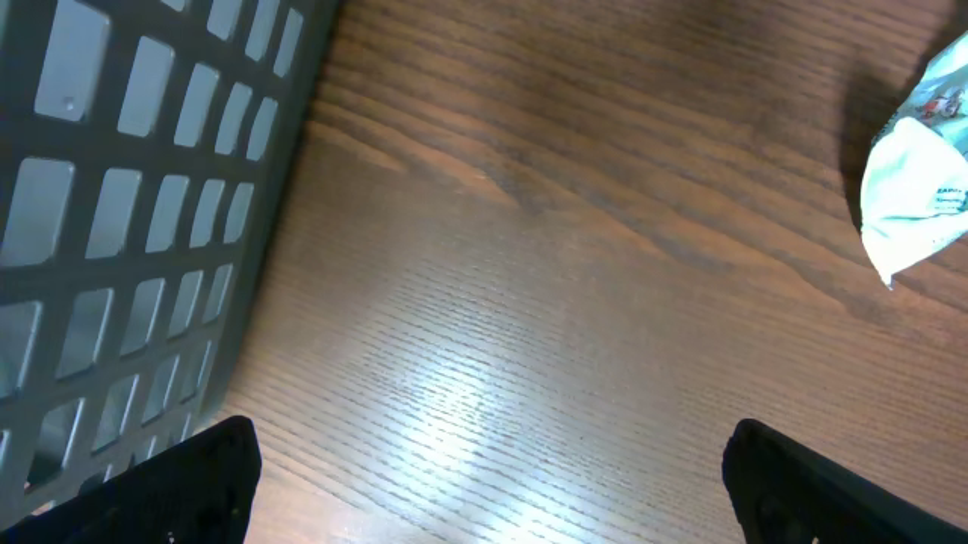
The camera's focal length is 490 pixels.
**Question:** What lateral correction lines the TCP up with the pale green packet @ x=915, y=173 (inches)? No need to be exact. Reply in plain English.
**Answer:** The lateral offset of the pale green packet @ x=915, y=173 from the gripper fingertips is 7 in to the right.

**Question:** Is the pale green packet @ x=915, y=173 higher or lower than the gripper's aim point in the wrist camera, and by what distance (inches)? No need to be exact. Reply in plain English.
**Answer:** In gripper coordinates, the vertical delta from the gripper's pointing axis to the pale green packet @ x=915, y=173 is 1 in up.

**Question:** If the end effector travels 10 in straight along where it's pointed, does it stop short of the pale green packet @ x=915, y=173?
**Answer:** No

